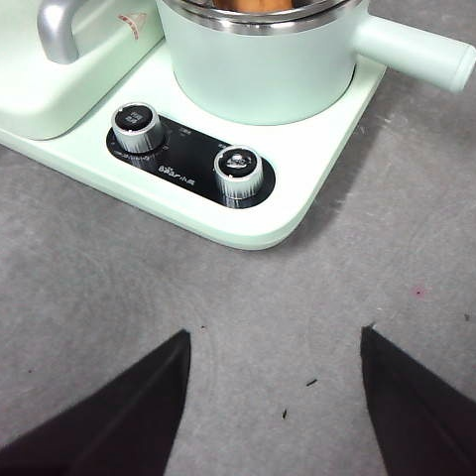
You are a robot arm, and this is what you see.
- If the gripper must move toward the chrome handle, should it shift right or left in the camera image?
- Left
- Would the chrome handle appear on the right or left if this photo were shown unmirrored?
- Left
